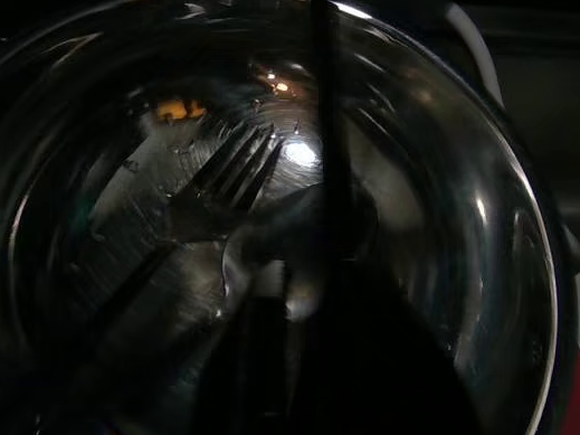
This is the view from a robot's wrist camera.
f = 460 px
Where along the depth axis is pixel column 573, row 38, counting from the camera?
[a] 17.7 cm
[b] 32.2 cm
b
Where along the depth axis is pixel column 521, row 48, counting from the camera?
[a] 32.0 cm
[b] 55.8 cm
a
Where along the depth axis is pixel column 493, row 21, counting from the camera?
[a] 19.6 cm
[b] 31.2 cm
b
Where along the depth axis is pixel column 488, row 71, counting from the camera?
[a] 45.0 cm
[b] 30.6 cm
b
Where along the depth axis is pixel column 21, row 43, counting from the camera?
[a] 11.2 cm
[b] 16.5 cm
a
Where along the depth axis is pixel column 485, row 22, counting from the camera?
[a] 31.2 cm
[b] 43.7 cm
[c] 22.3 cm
a
